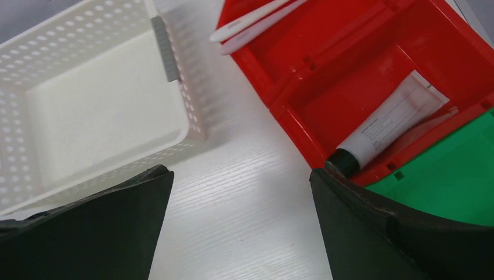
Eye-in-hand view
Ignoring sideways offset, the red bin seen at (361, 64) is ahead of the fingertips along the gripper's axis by 17.2 cm.
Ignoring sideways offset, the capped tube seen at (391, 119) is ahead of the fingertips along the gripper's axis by 9.5 cm.
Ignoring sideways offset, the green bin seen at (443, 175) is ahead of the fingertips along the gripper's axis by 6.2 cm.
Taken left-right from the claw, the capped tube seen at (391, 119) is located 15.0 cm to the right.
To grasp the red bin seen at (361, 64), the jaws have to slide right.
